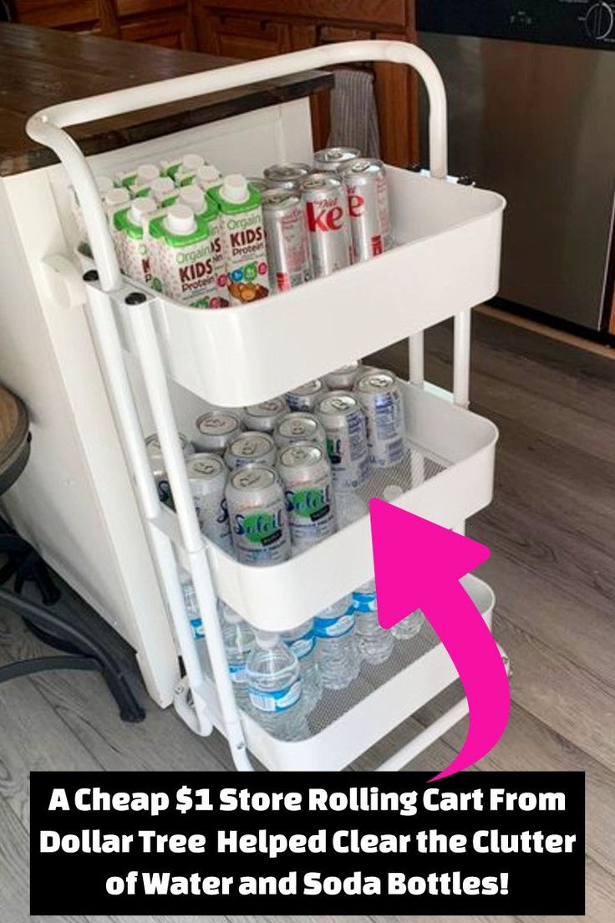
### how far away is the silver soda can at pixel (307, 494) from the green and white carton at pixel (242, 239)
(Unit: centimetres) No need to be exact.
30 cm

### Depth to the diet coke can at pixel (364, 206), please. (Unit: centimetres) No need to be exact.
144 cm

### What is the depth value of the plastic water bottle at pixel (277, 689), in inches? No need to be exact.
62 in

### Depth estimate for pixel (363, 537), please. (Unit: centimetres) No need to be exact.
146 cm

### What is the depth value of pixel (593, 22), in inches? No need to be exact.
90 in

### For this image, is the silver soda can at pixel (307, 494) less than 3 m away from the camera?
yes

